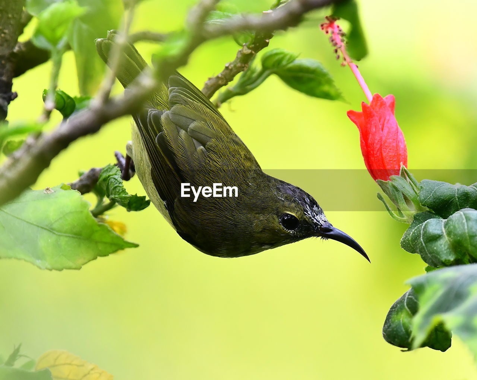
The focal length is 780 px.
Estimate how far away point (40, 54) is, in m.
0.172
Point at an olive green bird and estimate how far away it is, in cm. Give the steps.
Position in the image: (206, 162)
Endpoints: (95, 44), (369, 259)
Size in the image = sqrt((369 - 95)^2 + (259 - 44)^2) = 348 px
Actual size ≈ 10.2 cm
Depth = focal length * actual size / size in the image = 780 * 10.2 / 348 = 22.9 cm
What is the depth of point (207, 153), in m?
0.230
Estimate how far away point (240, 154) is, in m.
0.231
